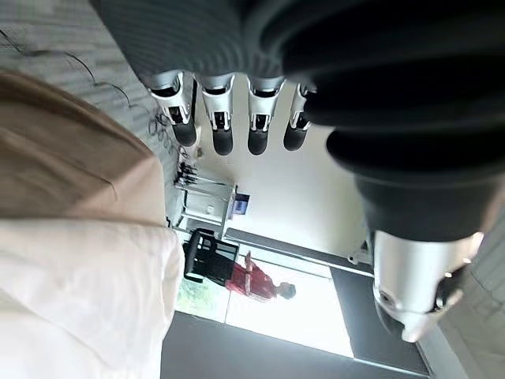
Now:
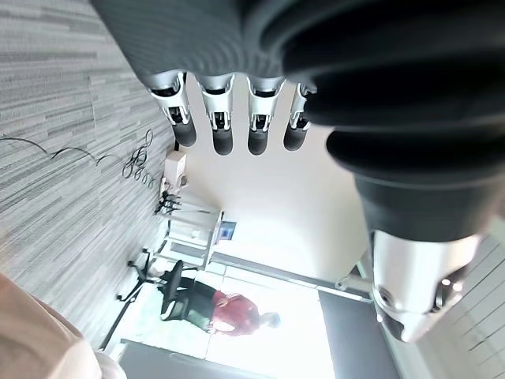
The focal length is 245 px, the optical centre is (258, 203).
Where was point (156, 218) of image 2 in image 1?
[175, 188]
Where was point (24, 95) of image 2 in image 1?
[81, 17]
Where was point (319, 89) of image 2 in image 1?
on the gripper
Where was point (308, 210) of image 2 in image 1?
[321, 182]
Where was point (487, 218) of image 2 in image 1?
on the gripper
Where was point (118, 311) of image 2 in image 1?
hidden
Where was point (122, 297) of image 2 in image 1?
hidden
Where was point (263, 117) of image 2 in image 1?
on the gripper
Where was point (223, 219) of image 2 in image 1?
[237, 191]
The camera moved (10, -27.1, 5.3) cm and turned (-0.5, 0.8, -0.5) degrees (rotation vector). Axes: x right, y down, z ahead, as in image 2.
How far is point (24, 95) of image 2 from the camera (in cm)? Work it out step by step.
Match in image 1: (81, 17)
Lens distortion: small
Corrected for the turn = (81, 17) rotated by (0.5, -0.8, 0.5) degrees = (76, 10)
Disparity in y = 10 − 95 = -85 px
Pixels from centre = 10 − 203 = -193 px
Depth = (focal length × move down − pixels from centre × move ahead) ÷ disparity = (245 × (-27.1) − (-193) × 5.3) ÷ (-85) = (-6639.5 − (-1022.9)) ÷ (-85) = -5616.6 ÷ (-85) = 66.1 cm
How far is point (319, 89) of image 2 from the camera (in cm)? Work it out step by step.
Match in image 1: it moves with the camera, so can't triangulate
Estimated depth ≈ 6.3 cm
